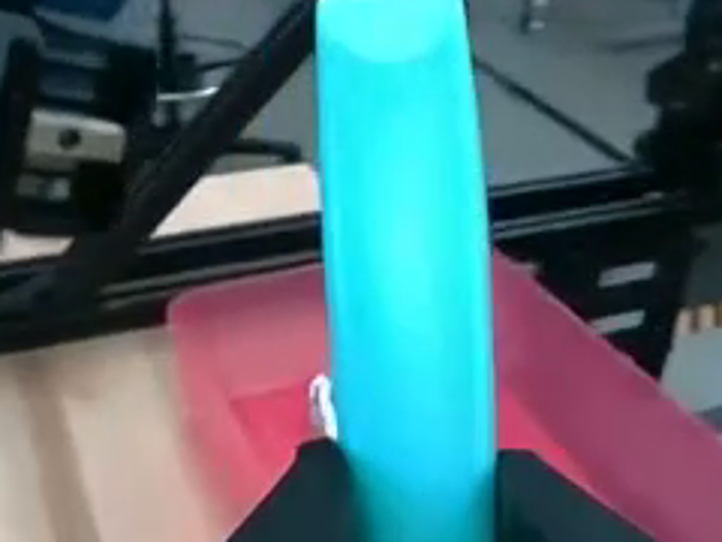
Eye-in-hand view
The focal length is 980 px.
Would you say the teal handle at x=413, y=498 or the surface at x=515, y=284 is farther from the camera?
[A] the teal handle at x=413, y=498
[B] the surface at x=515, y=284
[B]
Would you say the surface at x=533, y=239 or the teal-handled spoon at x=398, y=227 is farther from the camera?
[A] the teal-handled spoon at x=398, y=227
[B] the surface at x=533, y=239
[B]
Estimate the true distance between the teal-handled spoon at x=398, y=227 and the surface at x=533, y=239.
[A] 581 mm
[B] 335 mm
[A]
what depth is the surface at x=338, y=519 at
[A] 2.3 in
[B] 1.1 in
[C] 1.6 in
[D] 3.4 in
[D]
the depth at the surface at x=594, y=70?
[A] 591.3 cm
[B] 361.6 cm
[B]
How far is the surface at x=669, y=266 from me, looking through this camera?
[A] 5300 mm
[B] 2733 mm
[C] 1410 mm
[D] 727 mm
[D]
